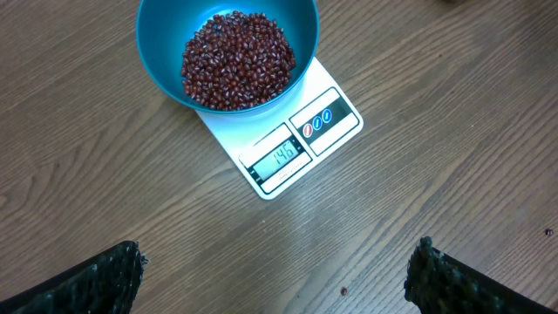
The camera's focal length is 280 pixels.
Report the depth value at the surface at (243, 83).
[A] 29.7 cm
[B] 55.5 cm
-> [A] 29.7 cm
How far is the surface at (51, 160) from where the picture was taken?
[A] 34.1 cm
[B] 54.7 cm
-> [A] 34.1 cm
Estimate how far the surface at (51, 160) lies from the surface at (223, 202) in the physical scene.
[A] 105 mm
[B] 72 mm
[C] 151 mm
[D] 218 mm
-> [D] 218 mm
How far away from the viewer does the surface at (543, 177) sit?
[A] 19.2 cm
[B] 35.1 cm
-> [B] 35.1 cm
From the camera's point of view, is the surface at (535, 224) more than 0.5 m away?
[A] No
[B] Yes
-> [A] No
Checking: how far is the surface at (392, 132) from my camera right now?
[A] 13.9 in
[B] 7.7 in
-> [A] 13.9 in
